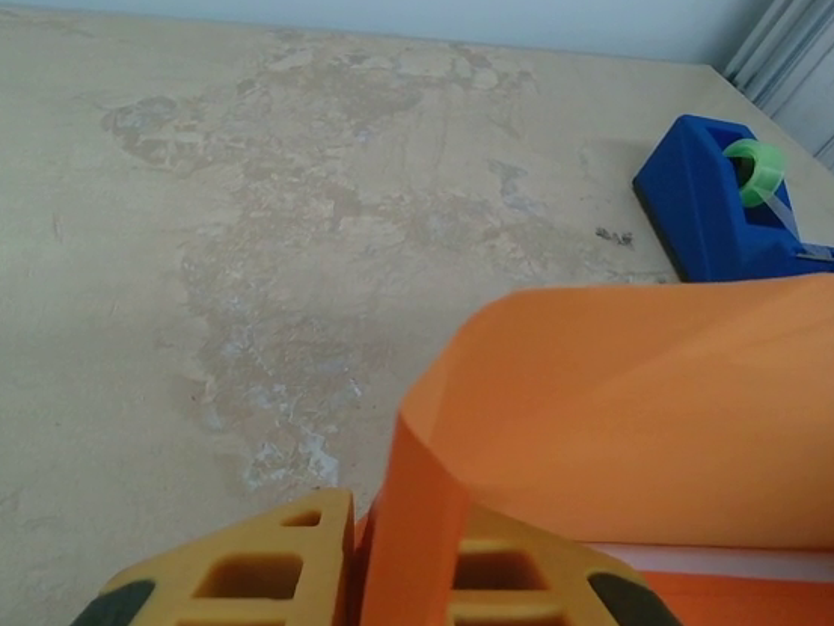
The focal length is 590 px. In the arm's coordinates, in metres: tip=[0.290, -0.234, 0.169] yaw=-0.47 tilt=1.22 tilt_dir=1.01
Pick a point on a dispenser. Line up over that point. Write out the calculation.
Dispenser: at (723, 205)
Where the gripper would land: below the image
Offset right in the image ≈ 0.261 m
Offset up in the image ≈ 0.265 m
Image right, in the arm's axes = (cos(yaw), sin(yaw)) = (cos(-0.47), sin(-0.47)) = (0.892, -0.453)
Image up, in the arm's axes = (-sin(yaw), cos(yaw)) = (0.453, 0.892)
Move = offset right * image right + offset up * image up = 0.261 * (0.892, -0.453) + 0.265 * (0.453, 0.892) = (0.353, 0.118) m
Target = tip + move = (0.290, -0.234) + (0.353, 0.118) = (0.643, -0.116) m
Length of the move = sqrt(0.353^2 + 0.118^2) = 0.372 m
Lined up to begin with (within 0.02 m)? 0.372 >= 0.02, so no
